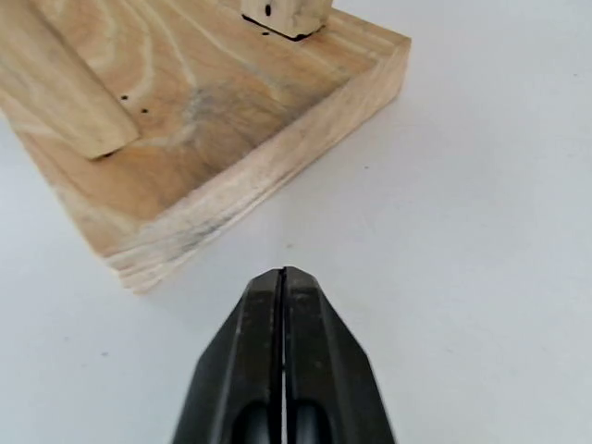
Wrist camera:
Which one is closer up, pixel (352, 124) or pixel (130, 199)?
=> Pixel (130, 199).
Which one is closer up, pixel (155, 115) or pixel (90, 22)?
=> Pixel (155, 115).
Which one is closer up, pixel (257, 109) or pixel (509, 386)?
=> Pixel (509, 386).
